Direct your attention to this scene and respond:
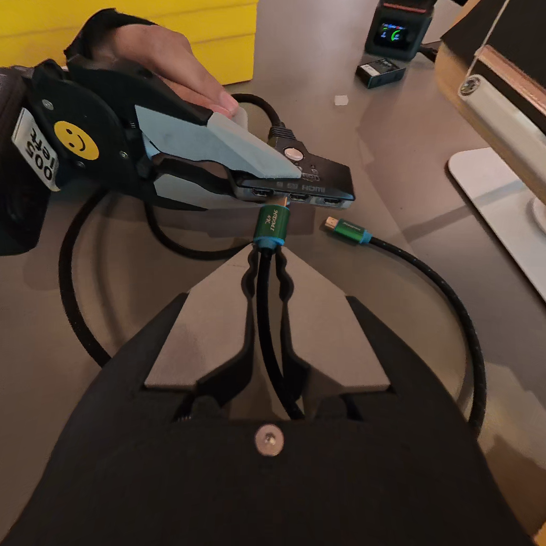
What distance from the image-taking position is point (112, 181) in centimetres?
17.8

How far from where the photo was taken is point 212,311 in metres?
0.087

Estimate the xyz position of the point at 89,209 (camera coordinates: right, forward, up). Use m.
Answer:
(-0.177, 0.233, 0.061)

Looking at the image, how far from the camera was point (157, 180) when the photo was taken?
0.175 metres

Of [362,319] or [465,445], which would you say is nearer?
[465,445]

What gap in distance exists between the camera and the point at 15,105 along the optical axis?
0.131m

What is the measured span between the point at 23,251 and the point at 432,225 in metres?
0.311

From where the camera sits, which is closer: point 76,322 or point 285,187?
point 285,187

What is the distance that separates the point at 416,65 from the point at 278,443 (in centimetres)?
50.8

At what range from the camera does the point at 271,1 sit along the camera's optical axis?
0.438m

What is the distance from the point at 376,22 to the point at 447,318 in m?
0.409

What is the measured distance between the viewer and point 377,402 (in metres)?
0.061

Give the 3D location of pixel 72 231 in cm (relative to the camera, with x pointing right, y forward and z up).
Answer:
(-18.4, 22.1, 3.8)

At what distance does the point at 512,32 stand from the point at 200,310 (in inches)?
11.04

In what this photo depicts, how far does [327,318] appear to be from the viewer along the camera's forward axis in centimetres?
8.5

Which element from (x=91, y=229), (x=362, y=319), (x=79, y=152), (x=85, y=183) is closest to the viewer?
(x=362, y=319)

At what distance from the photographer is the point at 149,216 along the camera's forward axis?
0.232 m

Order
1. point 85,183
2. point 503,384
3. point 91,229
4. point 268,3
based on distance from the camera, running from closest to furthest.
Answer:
point 503,384
point 91,229
point 85,183
point 268,3

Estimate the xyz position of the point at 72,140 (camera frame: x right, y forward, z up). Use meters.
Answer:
(-0.129, 0.154, 0.085)

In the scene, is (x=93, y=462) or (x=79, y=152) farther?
(x=79, y=152)

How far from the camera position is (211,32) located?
268 mm

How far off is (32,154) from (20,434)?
177 millimetres

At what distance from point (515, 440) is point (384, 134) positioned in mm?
307
